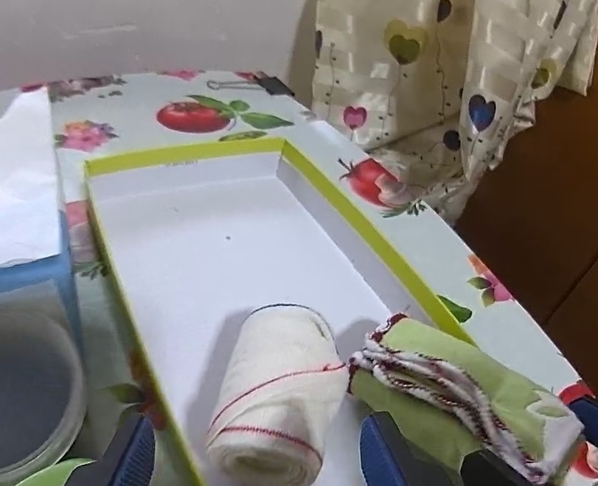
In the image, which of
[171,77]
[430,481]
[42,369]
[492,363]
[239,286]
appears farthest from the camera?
[171,77]

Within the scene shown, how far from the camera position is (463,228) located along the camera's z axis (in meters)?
1.071

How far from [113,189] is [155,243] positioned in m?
0.053

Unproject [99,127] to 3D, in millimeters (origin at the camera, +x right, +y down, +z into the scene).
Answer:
(-170, -105, 360)

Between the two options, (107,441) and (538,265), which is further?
(538,265)

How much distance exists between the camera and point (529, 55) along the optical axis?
0.712 m

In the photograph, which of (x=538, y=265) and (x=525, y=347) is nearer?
(x=525, y=347)

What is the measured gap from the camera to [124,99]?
16.07 inches

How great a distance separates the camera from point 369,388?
19.3 centimetres

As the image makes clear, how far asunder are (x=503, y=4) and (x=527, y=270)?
0.642m

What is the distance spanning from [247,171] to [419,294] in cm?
15.7

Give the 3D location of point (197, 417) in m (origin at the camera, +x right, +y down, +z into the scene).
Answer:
(-0.044, 0.076, 0.186)

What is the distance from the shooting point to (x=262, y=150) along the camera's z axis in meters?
0.329

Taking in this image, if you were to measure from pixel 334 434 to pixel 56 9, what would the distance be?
602 millimetres

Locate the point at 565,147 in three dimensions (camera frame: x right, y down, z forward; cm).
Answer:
(55.8, -21.6, 82.1)

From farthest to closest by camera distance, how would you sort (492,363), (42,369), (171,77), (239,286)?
(171,77), (239,286), (492,363), (42,369)

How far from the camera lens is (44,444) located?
0.108m

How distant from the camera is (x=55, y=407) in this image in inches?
4.65

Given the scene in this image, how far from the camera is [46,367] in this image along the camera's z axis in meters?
0.127

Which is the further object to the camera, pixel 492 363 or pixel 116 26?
pixel 116 26

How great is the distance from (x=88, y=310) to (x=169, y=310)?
0.043 m

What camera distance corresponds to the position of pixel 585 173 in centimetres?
79.7

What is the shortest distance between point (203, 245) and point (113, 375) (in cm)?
10.1
